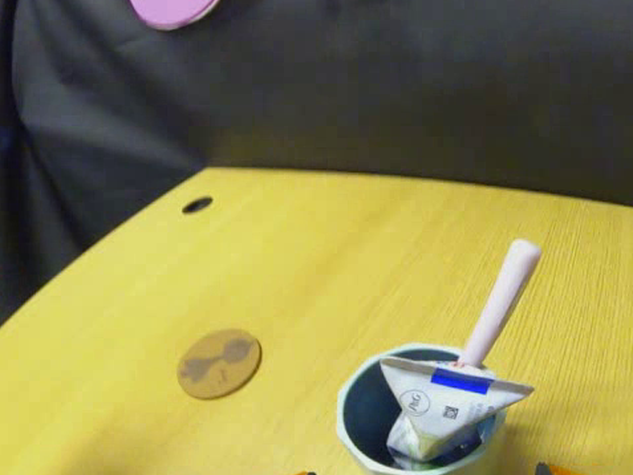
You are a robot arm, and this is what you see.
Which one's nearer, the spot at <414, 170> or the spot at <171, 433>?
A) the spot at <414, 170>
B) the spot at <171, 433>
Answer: B
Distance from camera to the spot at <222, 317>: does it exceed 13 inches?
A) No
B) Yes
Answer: B
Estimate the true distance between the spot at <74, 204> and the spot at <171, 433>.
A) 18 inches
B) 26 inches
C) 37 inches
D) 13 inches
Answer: C
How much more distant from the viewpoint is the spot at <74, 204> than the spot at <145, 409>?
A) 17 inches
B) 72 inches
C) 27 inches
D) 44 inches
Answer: C
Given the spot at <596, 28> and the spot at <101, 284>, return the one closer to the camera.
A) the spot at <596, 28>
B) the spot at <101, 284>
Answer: A
